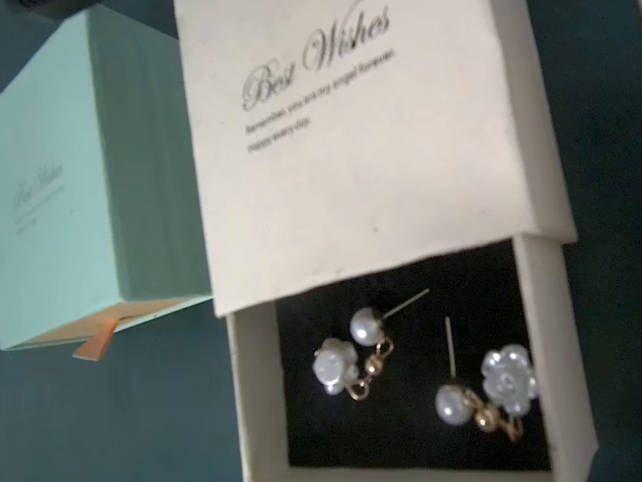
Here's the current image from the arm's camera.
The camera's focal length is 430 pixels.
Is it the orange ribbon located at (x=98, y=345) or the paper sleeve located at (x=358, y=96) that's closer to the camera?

the paper sleeve

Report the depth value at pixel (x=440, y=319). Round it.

11 centimetres

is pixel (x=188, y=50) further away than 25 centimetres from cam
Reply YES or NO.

NO

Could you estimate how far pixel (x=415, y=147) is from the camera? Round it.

8 centimetres

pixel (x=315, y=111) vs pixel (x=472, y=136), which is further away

pixel (x=315, y=111)

